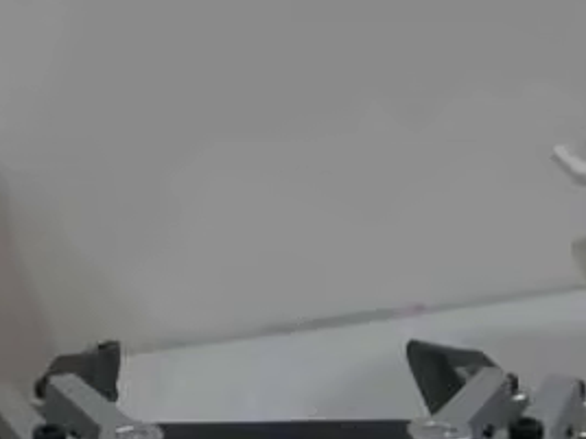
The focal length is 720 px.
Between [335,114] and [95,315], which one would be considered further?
[95,315]

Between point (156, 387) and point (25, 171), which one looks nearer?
point (156, 387)

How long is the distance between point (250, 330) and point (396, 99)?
0.894 feet

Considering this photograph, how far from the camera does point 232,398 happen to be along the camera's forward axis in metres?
0.61

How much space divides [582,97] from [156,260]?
0.43 m

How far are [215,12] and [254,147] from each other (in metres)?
0.13

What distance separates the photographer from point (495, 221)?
2.318 ft

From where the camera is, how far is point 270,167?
0.70m

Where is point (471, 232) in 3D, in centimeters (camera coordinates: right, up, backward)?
(16.9, -1.2, -71.0)

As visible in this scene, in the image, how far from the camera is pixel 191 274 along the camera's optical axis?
2.383 feet

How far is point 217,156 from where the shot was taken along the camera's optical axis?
2.287 feet

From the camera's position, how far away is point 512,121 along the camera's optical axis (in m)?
0.68

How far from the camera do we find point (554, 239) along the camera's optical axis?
2.328 ft

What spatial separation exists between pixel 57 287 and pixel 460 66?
1.491ft

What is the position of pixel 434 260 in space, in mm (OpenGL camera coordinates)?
(135, -39, -717)

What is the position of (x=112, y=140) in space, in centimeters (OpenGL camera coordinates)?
(-17.9, 7.8, -69.5)

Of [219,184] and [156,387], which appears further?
[219,184]

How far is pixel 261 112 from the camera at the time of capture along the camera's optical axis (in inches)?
27.00

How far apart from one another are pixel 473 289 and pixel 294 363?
19.6 cm

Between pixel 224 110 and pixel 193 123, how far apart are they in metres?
0.03

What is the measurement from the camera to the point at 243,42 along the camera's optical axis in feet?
2.20
